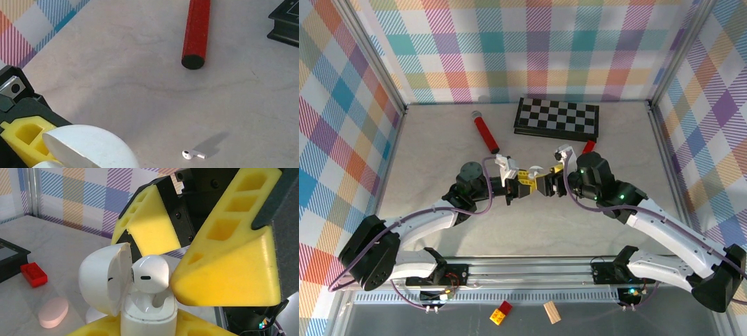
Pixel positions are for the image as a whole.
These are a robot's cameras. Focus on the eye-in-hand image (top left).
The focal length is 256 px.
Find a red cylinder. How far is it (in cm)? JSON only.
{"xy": [198, 23], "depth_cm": 45.3}
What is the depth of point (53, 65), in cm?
61.8
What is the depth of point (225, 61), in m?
0.429
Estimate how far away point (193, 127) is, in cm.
38.6
